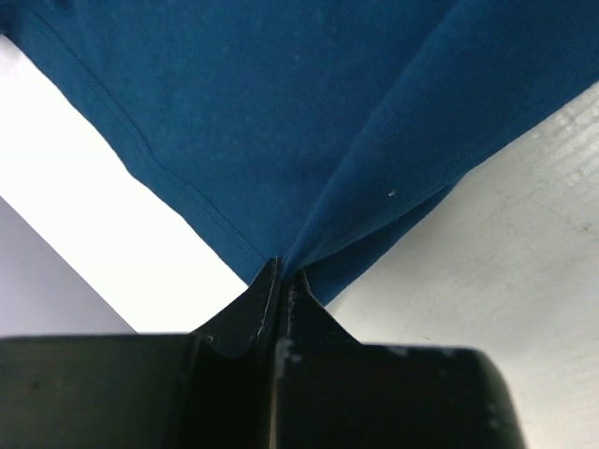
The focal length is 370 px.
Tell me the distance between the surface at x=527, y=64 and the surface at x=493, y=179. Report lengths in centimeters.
Taking depth into account, the surface at x=527, y=64 and the surface at x=493, y=179 are 3.5 centimeters apart.
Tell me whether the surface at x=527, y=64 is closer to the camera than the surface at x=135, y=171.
Yes
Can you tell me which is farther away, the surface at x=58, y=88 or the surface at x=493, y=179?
Ranking the surface at x=58, y=88 and the surface at x=493, y=179 by depth, the farther comes out as the surface at x=58, y=88.
